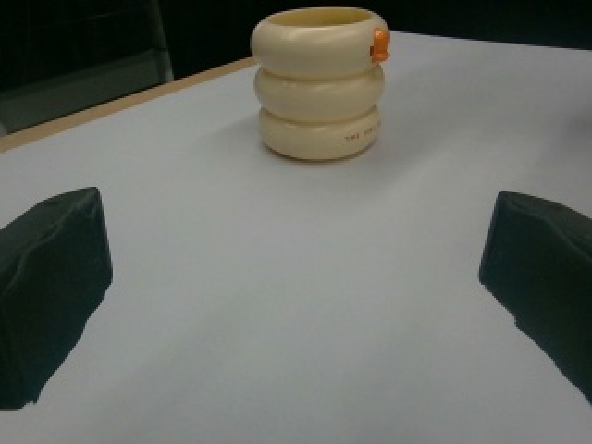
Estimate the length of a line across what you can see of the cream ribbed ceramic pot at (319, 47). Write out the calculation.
True size: about 9.8 cm
Opposite edges: (254, 84), (383, 84)
Size in pixels = 383 - 254 = 129 px
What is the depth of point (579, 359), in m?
0.070
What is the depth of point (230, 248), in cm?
24.9
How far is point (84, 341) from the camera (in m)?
0.199
